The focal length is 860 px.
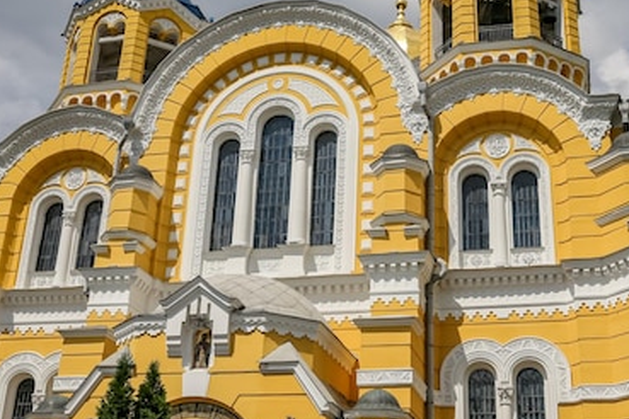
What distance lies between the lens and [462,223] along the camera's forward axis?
19943mm

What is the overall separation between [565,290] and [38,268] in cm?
1320

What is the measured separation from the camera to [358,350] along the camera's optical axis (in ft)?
60.6

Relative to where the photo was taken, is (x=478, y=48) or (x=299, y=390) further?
(x=478, y=48)

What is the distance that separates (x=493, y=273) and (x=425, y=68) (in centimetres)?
653

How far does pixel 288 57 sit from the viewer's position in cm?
2233

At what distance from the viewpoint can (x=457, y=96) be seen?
20.8 meters

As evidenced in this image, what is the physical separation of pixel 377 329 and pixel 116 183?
7640 millimetres

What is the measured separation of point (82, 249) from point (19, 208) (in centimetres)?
231

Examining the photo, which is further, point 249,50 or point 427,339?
point 249,50

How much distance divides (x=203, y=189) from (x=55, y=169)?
484 centimetres

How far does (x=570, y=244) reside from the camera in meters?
18.7

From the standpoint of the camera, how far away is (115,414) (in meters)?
14.1

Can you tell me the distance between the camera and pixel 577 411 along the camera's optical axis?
57.1ft

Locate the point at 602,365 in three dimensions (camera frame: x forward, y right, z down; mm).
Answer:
(17462, 5840, 3159)

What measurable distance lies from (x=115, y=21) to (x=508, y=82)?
12.0 m

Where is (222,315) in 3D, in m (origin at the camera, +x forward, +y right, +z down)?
(16.01, -1.69, 1.96)

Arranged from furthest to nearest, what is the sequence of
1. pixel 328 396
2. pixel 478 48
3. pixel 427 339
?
pixel 478 48
pixel 427 339
pixel 328 396

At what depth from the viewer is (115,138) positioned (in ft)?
75.7

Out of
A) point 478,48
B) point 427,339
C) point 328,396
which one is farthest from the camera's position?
point 478,48

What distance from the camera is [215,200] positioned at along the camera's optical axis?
70.5 feet

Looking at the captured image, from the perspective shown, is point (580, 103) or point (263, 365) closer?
point (263, 365)

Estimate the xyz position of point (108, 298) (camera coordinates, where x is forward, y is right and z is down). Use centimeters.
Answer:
(1977, -468, 203)
